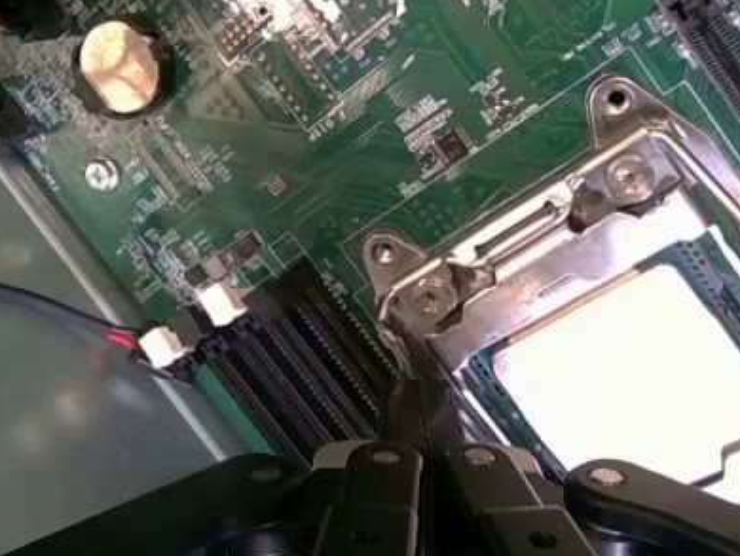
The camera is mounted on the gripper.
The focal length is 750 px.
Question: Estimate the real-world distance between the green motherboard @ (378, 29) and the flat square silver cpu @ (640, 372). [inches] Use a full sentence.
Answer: In the real scene, the green motherboard @ (378, 29) and the flat square silver cpu @ (640, 372) are separated by 3.3 inches, point to point.

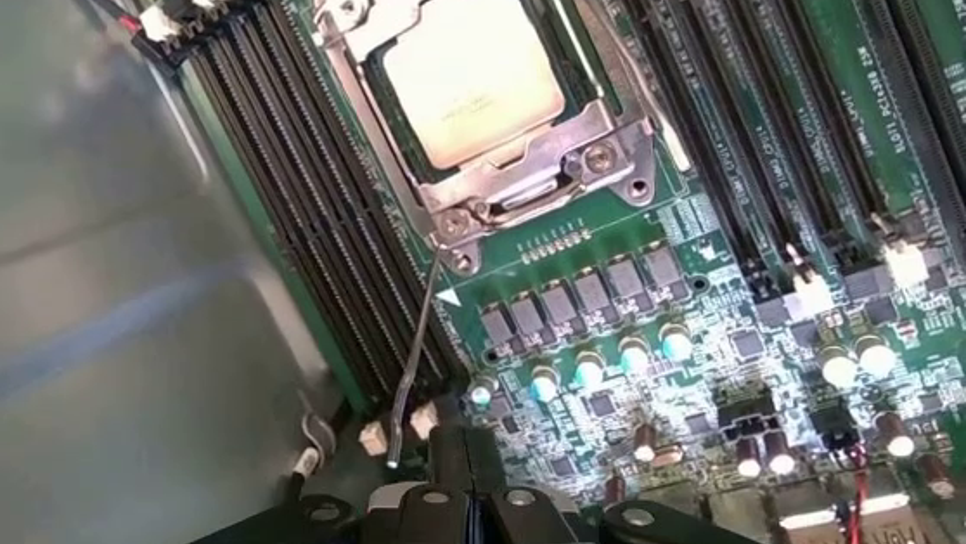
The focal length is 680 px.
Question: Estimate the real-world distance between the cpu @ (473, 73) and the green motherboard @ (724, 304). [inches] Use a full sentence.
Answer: In the real scene, the cpu @ (473, 73) and the green motherboard @ (724, 304) are separated by 3.8 inches, point to point.

